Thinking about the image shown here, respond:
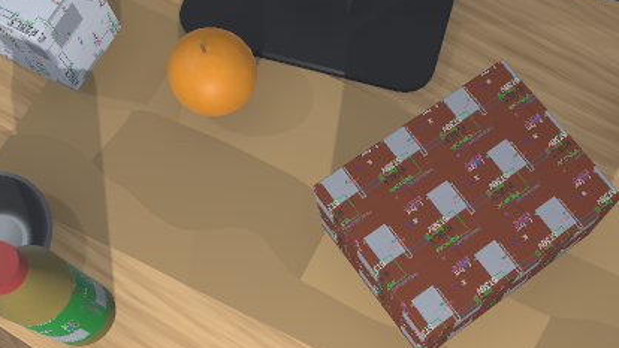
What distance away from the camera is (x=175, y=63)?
2.019ft

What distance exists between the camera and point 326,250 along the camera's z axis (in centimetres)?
61.1

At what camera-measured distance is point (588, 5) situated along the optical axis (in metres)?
0.67

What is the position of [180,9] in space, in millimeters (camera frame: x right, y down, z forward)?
(-108, -139, 698)

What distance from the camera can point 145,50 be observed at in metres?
0.69

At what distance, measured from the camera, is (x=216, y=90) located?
60.9 cm

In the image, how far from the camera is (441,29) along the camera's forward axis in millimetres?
661

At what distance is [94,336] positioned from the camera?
1.944 feet

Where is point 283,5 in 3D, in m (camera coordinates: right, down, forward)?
(-0.020, -0.142, 0.681)

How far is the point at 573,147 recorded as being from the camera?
0.53 m
